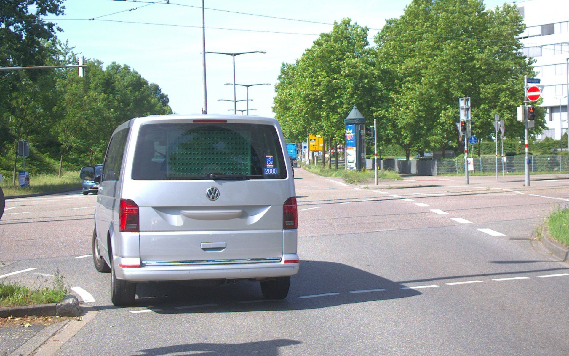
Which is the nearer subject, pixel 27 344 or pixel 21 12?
pixel 27 344

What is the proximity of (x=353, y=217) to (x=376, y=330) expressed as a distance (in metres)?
15.0

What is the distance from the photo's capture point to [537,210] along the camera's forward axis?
25.2 m

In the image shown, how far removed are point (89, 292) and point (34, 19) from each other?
51090 millimetres

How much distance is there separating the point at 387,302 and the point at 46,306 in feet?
11.5

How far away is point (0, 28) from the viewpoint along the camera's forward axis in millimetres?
61960

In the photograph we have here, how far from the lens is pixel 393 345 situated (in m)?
8.33

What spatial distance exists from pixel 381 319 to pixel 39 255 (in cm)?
863

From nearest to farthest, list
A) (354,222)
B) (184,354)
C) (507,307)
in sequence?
(184,354) → (507,307) → (354,222)

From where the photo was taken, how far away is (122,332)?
9.07 m

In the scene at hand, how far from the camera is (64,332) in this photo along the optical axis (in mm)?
9029

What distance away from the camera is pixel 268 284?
9652 mm

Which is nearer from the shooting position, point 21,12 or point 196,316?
point 196,316

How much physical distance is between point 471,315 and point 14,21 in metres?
52.6

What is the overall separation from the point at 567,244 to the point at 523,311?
579 centimetres

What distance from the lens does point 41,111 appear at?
68.6 metres

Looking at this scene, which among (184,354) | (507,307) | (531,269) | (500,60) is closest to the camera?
(184,354)

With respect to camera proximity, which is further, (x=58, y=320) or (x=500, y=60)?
(x=500, y=60)

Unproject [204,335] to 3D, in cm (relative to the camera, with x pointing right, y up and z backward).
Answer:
(-67, -137, -871)

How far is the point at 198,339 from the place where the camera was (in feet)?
28.5

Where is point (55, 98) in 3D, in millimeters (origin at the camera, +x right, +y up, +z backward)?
(-15457, 5103, -69048)

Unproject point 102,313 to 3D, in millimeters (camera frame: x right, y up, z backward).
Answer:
(-1813, -1389, -10203)

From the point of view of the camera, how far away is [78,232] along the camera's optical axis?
21.4 meters
